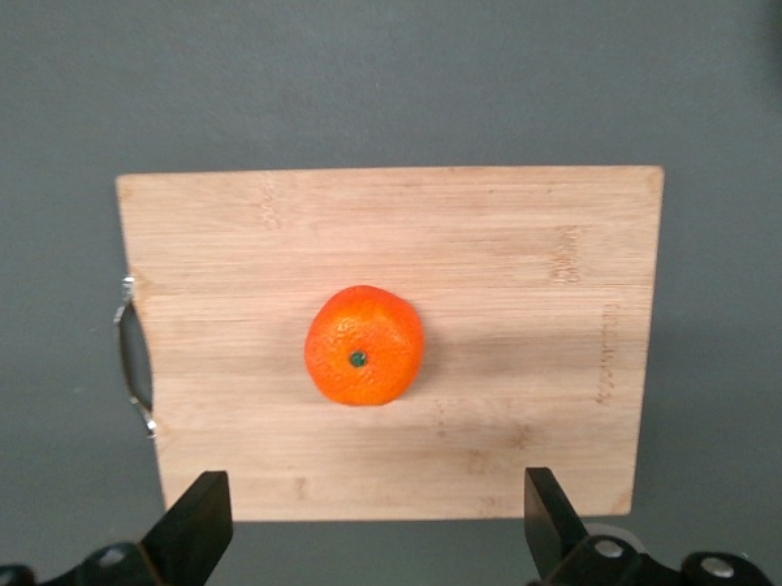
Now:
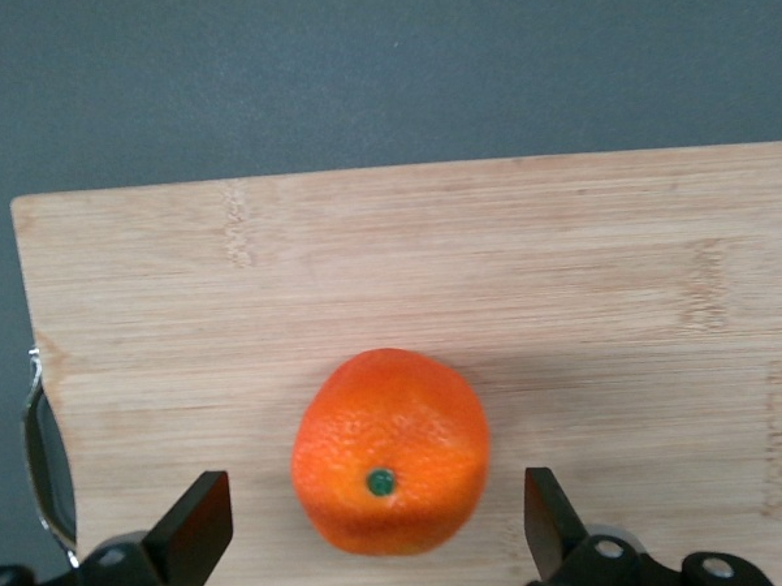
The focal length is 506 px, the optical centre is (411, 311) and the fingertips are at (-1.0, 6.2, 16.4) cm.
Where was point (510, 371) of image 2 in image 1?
[442, 304]
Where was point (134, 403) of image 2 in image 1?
[195, 316]
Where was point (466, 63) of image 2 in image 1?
[423, 100]
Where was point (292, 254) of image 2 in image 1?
[304, 222]
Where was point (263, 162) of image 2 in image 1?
[286, 159]
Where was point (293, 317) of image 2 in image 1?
[303, 263]
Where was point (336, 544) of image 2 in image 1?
[329, 397]
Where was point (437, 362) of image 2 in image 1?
[395, 296]
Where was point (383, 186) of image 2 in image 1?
[365, 181]
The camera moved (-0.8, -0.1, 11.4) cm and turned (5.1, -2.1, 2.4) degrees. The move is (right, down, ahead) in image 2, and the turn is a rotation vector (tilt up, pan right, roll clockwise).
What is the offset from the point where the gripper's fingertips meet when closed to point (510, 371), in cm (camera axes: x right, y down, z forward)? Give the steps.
In image 1: (442, 304)
Lens distortion: small
Corrected for the turn = (442, 304) rotated by (-5.1, 2.1, -2.4) degrees = (461, 347)
Disparity in x = 461 - 510 = -49 px
Pixels from centre = 461 - 411 = 50 px
Depth = (focal length * move right - pixels from centre * move ahead) / disparity = (506 * (-0.8) - 50 * 11.4) / (-49) = (-404.8 - 570) / (-49) = -974.8 / (-49) = 19.9 cm
Right of the camera = (x - centre x) * depth / focal length = (510 - 411) * 19.9 / 506 = 3.9 cm
Down from the camera = (y - centre y) * depth / focal length = (371 - 311) * 19.9 / 506 = 2.4 cm
From the fingertips = (right, down, depth) - fingertips = (3.9, 2.4, 19.9) - (-1.0, 6.2, 16.4) = (4.9, -3.8, 3.5) cm
Between the fingers? no
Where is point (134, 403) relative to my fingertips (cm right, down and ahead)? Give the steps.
In image 1: (195, 316)
Lens distortion: small
Corrected for the turn = (195, 316) rotated by (-5.1, 2.1, -2.4) degrees = (217, 369)
Disparity in x = 217 - 134 = 83 px
Pixels from centre = 217 - 411 = -194 px
Depth = (focal length * move right - pixels from centre * move ahead) / disparity = (506 * (-0.8) - (-194) * 11.4) / 83 = (-404.8 - (-2211.6)) / 83 = 1806.8 / 83 = 21.8 cm
Right of the camera = (x - centre x) * depth / focal length = (134 - 411) * 21.8 / 506 = -11.9 cm
Down from the camera = (y - centre y) * depth / focal length = (403 - 311) * 21.8 / 506 = 4.0 cm
From the fingertips = (right, down, depth) - fingertips = (-11.9, 4.0, 21.8) - (-1.0, 6.2, 16.4) = (-10.9, -2.2, 5.4) cm
Between the fingers? no
